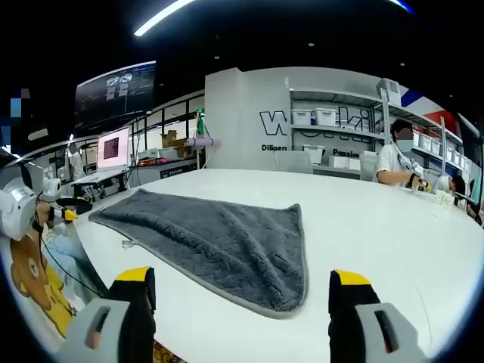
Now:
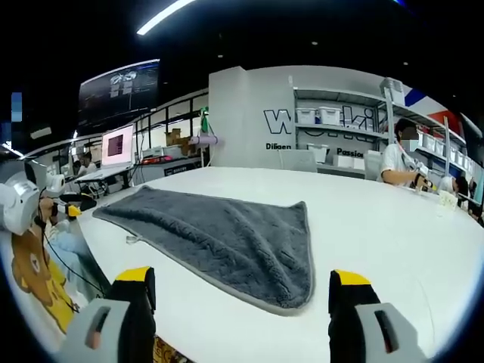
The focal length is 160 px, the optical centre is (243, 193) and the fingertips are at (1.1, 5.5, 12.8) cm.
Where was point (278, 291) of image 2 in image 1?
[272, 295]
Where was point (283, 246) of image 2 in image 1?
[277, 249]
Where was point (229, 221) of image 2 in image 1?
[224, 224]
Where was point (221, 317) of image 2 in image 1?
[215, 320]
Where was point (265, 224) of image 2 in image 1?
[260, 227]
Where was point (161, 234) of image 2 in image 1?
[156, 237]
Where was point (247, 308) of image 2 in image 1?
[241, 312]
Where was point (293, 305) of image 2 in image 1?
[287, 308]
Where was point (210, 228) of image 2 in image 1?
[204, 231]
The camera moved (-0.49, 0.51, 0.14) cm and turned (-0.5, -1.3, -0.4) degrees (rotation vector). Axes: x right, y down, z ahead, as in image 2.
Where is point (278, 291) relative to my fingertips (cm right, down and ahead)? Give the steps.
In image 1: (272, 295)
Lens distortion: too large to triangulate
Depth ≈ 17.1 cm
Right of the camera ≈ 4.5 cm
Down from the camera ≈ 12.3 cm
From the fingertips = (right, down, depth) - fingertips = (4.5, 12.3, 17.1) - (1.1, 5.5, 12.8) = (3.4, 6.8, 4.3) cm
Between the fingers? no
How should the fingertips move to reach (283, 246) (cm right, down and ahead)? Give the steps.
In image 1: (277, 249)
Lens distortion: small
With the camera's turn undone = (277, 249) rotated by (0.5, 1.3, 0.4) degrees = (280, 248)
Disparity in x = 280 - 283 = -3 px, too small to triangulate
Depth ≈ 26.4 cm
Right of the camera ≈ 7.0 cm
Down from the camera ≈ 9.2 cm
From the fingertips = (right, down, depth) - fingertips = (7.0, 9.2, 26.4) - (1.1, 5.5, 12.8) = (5.9, 3.7, 13.6) cm
Between the fingers? no
